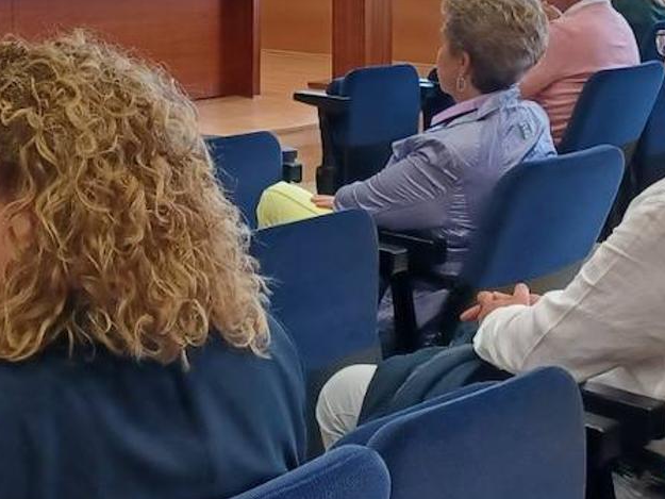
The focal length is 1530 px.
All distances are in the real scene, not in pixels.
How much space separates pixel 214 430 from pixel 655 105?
4272 millimetres

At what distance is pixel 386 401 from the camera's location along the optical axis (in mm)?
2545

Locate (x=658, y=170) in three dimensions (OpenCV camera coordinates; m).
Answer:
(1.11, -0.27, 5.47)

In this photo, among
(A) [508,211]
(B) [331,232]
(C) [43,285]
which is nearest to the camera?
(C) [43,285]

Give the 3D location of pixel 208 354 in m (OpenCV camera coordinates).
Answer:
(-0.12, 0.10, 1.43)

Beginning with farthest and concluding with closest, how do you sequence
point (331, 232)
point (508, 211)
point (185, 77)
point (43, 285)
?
point (185, 77), point (508, 211), point (331, 232), point (43, 285)

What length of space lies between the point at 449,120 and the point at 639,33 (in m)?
2.60

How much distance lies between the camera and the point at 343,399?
281 cm

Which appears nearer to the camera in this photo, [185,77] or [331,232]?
[331,232]

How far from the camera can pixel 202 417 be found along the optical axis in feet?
4.58

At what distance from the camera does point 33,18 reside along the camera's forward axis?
7646 millimetres

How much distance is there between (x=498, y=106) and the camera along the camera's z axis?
11.9 ft

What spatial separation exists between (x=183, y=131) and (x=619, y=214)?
4.17m

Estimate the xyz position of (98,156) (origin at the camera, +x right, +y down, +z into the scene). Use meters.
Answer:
(-0.21, -0.09, 1.39)

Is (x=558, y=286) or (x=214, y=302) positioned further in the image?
(x=558, y=286)

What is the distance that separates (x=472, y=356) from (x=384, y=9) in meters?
5.89

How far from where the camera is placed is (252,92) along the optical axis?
8763 millimetres

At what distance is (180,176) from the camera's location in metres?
1.46

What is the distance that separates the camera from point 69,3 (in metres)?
7.80

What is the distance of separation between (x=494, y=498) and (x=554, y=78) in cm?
356

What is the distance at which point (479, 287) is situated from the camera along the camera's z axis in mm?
3409

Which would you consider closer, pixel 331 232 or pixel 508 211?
pixel 331 232

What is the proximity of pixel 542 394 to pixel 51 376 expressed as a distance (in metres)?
0.67
